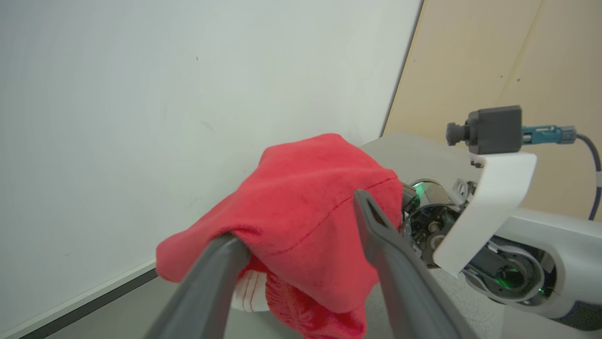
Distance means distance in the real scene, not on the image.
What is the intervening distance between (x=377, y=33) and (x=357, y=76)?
9.40 inches

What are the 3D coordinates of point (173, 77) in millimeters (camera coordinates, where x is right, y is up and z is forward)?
(-284, 228, 497)

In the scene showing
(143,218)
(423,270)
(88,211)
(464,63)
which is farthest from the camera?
(464,63)

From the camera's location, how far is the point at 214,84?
0.575 m

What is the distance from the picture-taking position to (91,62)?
1.250ft

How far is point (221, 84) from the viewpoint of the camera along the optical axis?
0.591m

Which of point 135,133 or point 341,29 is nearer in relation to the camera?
point 135,133

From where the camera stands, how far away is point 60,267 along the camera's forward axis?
45.6cm

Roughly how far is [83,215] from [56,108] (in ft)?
0.728

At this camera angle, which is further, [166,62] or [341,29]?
[341,29]

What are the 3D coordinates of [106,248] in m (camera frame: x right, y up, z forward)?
(-0.461, -0.161, 0.521)

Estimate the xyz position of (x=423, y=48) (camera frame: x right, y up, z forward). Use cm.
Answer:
(65.2, 70.7, 119.6)

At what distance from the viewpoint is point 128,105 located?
1.479 ft

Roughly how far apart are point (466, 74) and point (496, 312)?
1304 mm

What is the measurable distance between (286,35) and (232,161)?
0.420 metres

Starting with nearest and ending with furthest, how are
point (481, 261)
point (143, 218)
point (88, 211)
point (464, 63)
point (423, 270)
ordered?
point (423, 270), point (481, 261), point (88, 211), point (143, 218), point (464, 63)

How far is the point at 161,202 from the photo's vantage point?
587 mm

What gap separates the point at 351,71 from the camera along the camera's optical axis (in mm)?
1050

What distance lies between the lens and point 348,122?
1224 mm

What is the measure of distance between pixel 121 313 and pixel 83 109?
512 millimetres

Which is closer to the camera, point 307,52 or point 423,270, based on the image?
point 423,270

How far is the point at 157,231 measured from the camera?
23.95 inches

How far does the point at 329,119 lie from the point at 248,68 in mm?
522
